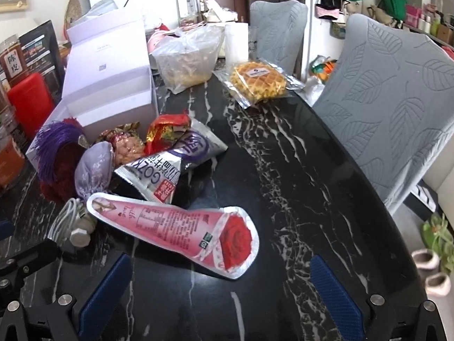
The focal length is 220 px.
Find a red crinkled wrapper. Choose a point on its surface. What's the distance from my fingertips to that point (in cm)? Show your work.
Where the fingertips would meet: pixel (223, 248), depth ≈ 12.9 cm
Red crinkled wrapper: pixel (166, 129), depth ≈ 21.4 cm
Forward = object depth - fingertip depth = 21.4 - 12.9 = 8.5 cm
Right of the fingertips ≈ -5.8 cm
Down from the fingertips ≈ -9.9 cm
Distance = √(forward² + right² + down²) = √(8.5² + (-5.8)² + (-9.9)²) = 14.3 cm
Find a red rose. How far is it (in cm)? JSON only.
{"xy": [177, 230], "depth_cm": 17.5}
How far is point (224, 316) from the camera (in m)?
0.144
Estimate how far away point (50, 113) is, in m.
0.355
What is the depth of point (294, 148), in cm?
26.5
